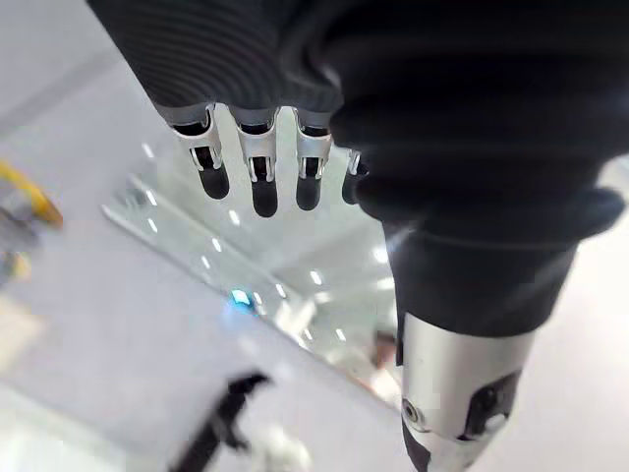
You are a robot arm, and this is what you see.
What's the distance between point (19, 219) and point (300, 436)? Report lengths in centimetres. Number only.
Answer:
57.3
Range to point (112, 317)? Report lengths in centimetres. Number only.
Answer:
46.4
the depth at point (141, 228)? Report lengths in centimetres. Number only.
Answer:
51.8
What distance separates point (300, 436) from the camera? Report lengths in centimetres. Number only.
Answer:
53.6
